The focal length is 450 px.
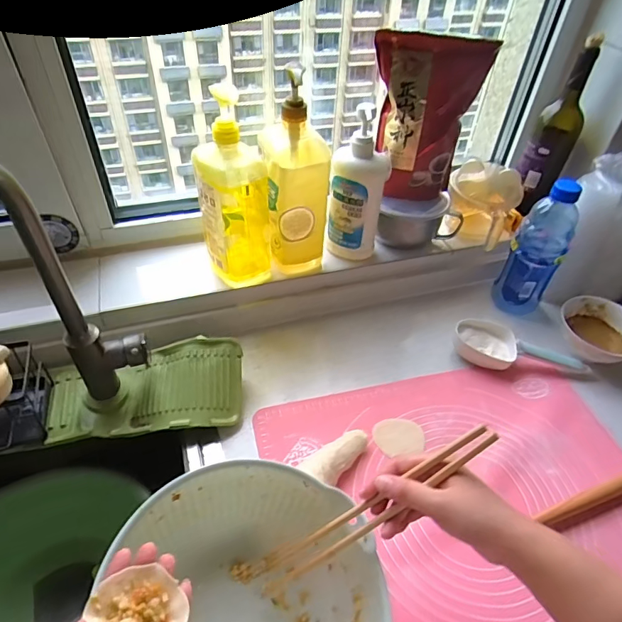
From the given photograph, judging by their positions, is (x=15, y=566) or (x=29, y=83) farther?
(x=15, y=566)

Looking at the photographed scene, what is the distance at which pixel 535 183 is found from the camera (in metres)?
0.829

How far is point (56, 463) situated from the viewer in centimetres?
69.6

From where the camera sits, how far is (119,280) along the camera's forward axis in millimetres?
828

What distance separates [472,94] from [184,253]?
0.558m

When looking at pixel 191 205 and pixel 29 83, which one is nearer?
pixel 29 83

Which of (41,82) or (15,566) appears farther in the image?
(15,566)

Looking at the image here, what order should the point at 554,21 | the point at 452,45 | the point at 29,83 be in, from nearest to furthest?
the point at 29,83, the point at 452,45, the point at 554,21

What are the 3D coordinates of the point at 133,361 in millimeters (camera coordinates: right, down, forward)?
(-235, 67, 600)

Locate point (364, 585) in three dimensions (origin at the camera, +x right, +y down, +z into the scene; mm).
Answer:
(53, 271, 446)

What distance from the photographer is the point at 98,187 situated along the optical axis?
69.5 centimetres

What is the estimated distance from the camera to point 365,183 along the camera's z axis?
68.7cm

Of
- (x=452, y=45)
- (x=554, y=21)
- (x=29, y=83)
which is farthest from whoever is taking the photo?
(x=554, y=21)

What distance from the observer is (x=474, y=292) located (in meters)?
0.856

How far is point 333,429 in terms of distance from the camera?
2.116 feet

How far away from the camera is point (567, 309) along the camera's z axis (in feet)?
2.588

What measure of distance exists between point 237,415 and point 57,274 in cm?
29.1

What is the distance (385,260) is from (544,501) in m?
0.443

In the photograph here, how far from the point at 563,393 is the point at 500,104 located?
24.39 inches

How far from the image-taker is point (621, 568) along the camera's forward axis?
0.537 meters

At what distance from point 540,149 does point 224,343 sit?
25.07 inches

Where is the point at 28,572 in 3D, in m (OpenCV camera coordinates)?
(-0.412, 0.382, 0.659)

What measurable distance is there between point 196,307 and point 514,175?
1.887 feet
